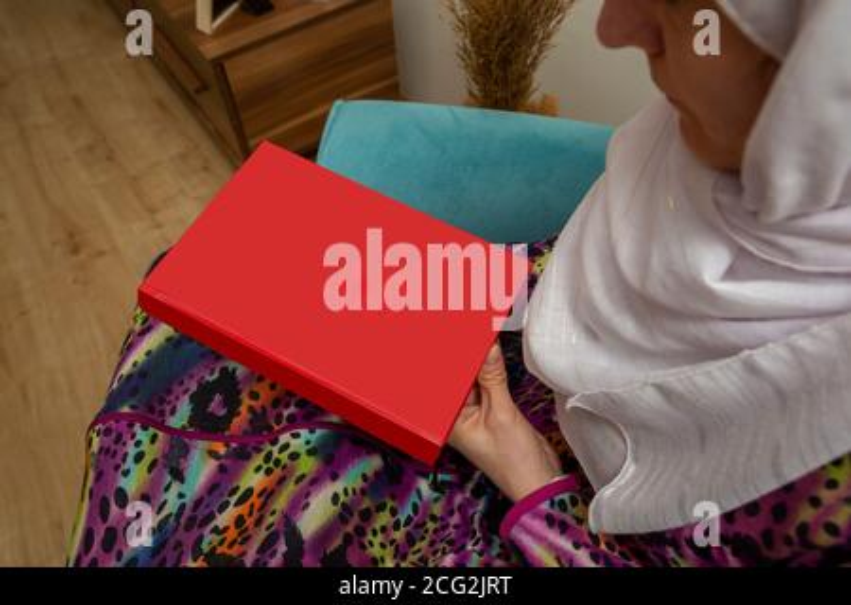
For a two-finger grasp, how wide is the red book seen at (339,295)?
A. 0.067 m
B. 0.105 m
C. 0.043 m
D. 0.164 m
D. 0.164 m
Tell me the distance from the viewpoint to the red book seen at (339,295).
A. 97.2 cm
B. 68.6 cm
B. 68.6 cm
